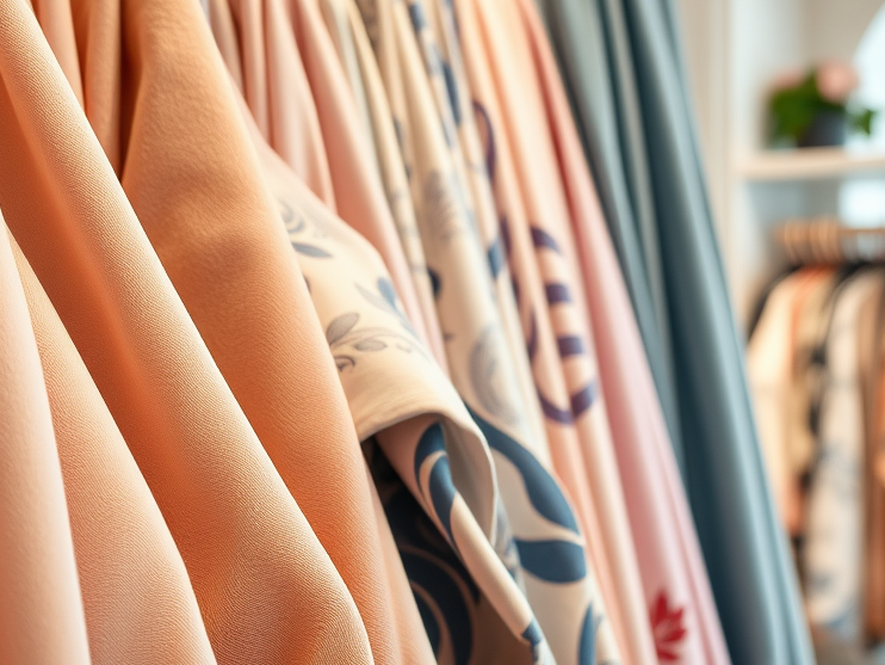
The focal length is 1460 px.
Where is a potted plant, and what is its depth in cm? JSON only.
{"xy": [817, 108], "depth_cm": 351.5}
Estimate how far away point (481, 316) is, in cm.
153.8
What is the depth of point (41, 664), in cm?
110.8
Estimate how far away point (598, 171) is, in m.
1.83
